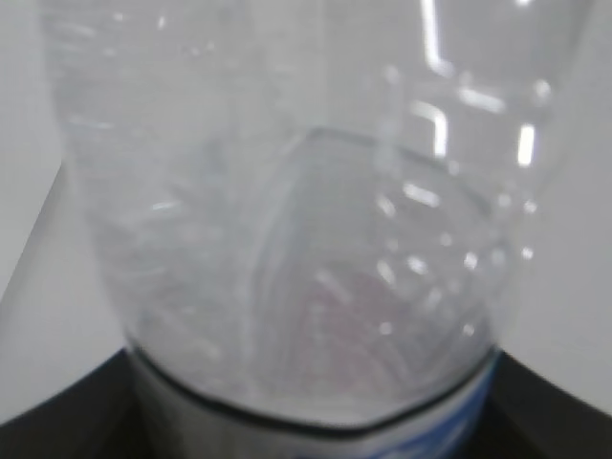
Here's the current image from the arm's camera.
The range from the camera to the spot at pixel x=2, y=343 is 17 centimetres.
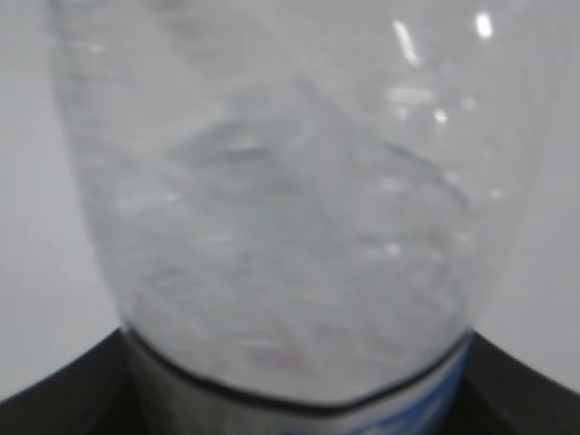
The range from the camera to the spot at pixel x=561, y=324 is 32 centimetres.
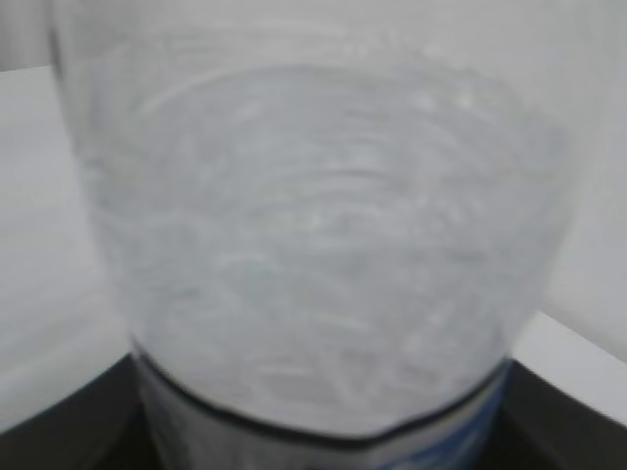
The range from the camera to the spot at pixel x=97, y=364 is 34 centimetres.
